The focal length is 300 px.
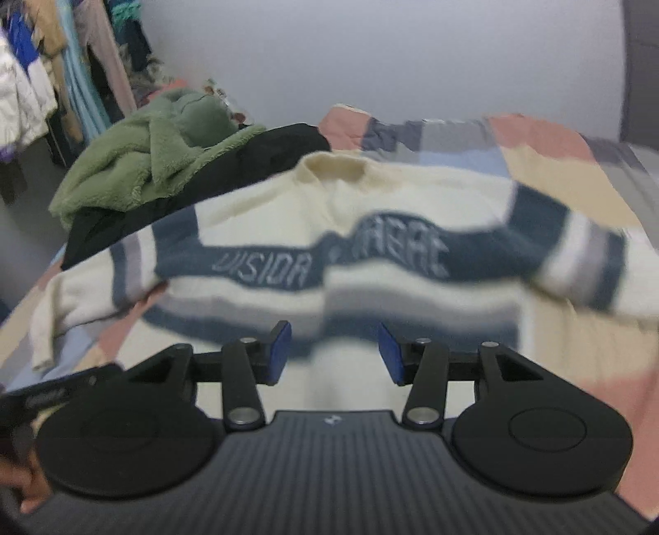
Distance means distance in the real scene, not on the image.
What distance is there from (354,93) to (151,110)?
124.9cm

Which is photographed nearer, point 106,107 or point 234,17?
point 106,107

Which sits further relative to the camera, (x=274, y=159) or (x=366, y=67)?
(x=366, y=67)

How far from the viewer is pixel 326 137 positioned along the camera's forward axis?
68.9cm

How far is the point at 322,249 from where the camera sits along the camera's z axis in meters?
0.38

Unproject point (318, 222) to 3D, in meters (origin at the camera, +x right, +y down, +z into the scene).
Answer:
(-0.023, -0.047, 0.440)

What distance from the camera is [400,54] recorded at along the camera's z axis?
1.36 metres

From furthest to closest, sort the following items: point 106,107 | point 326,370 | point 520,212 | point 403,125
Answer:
1. point 106,107
2. point 403,125
3. point 520,212
4. point 326,370

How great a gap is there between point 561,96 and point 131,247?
1930 mm

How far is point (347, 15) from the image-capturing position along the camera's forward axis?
4.206ft

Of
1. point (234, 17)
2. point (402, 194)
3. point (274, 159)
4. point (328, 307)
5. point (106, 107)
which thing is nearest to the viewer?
point (328, 307)

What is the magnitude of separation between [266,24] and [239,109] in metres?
0.64

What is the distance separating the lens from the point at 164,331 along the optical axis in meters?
0.32

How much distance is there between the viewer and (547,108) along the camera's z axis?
1232 mm

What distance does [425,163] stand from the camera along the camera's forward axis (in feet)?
1.78

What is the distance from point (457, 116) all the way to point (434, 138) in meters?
1.11

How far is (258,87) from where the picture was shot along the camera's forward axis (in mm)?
1721

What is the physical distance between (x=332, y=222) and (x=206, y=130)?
0.50 meters

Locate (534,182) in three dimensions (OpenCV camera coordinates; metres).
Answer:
(0.331, -0.119, 0.419)

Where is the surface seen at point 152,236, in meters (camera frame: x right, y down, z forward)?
(-0.332, -0.034, 0.489)

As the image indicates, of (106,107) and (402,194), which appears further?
(106,107)

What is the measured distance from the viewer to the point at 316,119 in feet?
5.83

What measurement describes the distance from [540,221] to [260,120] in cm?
192.4
